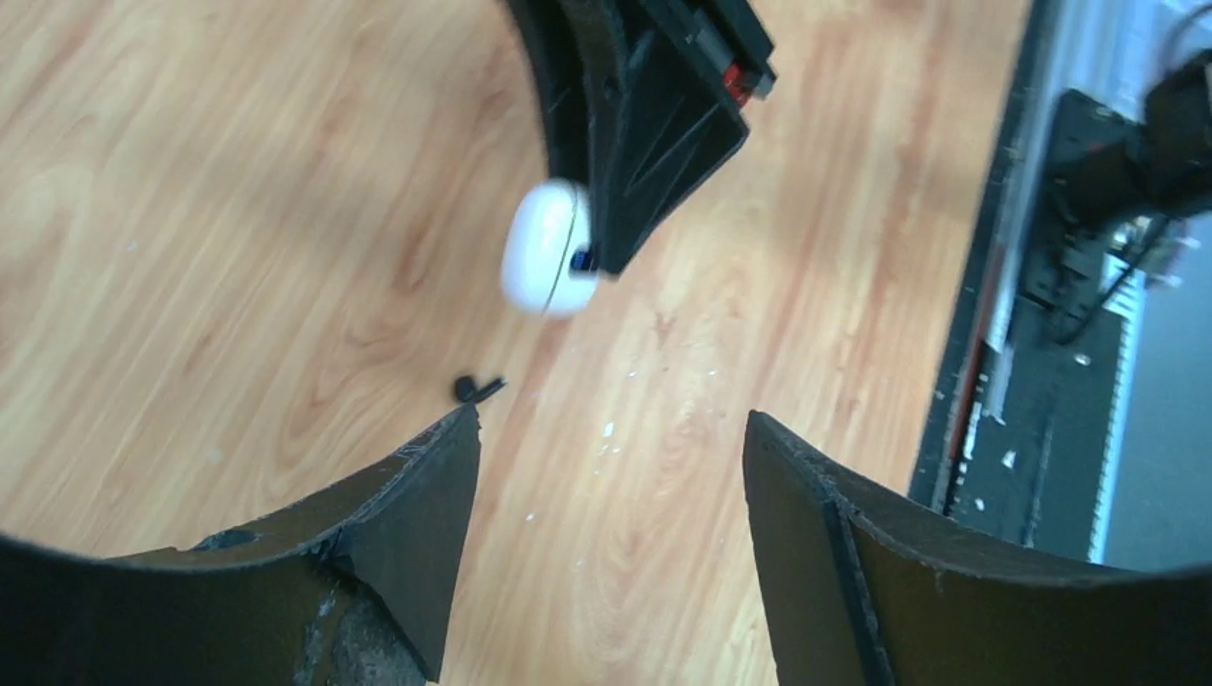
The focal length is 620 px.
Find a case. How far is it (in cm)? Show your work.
Location: (548, 246)
Edges: (550, 180), (550, 315)
Apparent span = 315 - 180 = 135 px
Physical span ≈ 5.3 cm
Distance = focal length · physical span / apparent span = 620 · 5.3 / 135 = 24.3 cm
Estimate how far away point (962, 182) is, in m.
0.487
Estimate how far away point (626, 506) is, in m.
0.380
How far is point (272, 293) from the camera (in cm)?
35.3
